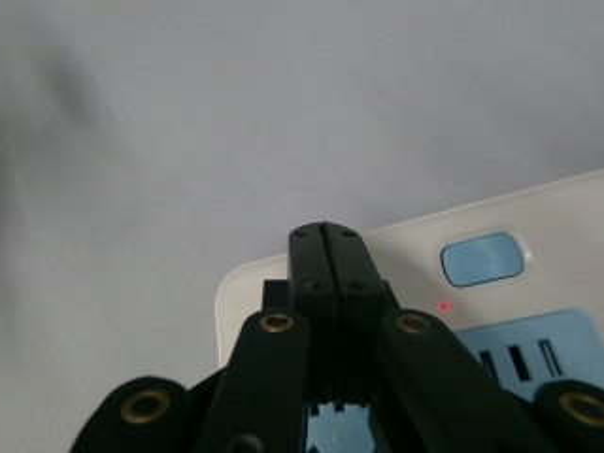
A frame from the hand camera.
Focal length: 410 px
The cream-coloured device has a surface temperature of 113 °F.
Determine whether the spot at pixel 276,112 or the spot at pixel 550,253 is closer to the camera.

the spot at pixel 550,253

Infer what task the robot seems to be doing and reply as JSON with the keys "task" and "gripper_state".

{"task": "possibly pressing a button or switch on the device below", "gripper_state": "closed"}

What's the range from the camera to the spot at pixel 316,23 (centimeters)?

18.6cm

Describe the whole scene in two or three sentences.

A black gripper with its fingers together is held over a cream-coloured device with blue parts, which looks like a power strip. The device has a blue button, a glowing red dot and a blue panel with slots. It sits on a plain, pale grey surface.

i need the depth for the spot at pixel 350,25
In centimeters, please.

18.0cm

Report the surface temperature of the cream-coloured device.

113 °F

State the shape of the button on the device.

A rounded rectangle.

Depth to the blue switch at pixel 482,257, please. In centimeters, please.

10.3cm

